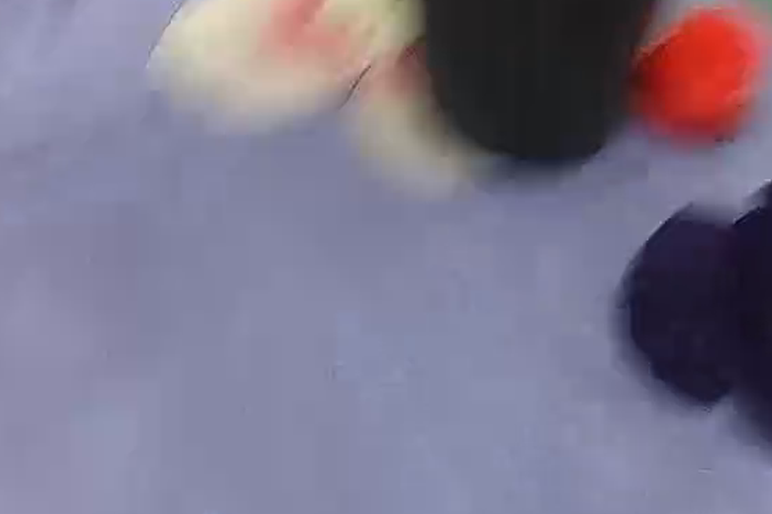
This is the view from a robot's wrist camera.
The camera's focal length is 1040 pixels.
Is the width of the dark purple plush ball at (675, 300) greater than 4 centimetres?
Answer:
no
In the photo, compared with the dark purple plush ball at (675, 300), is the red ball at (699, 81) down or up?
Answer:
up
